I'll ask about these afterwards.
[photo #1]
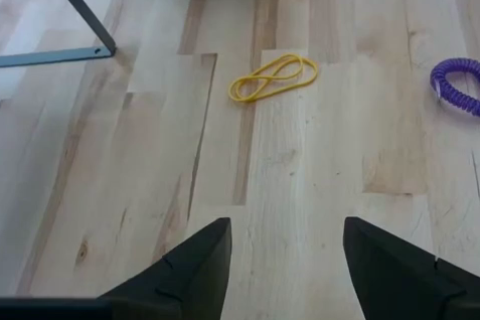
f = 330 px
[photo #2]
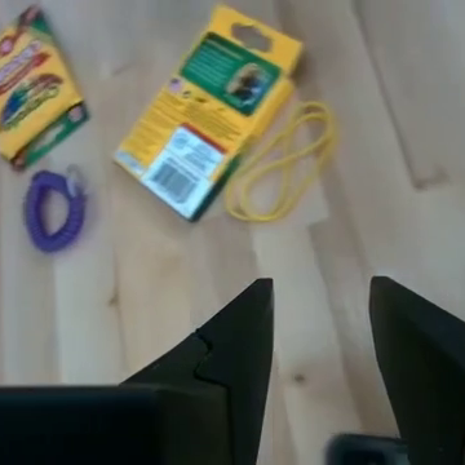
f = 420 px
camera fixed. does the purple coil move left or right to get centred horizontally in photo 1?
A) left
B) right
A) left
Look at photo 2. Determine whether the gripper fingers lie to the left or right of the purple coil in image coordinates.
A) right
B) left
A) right
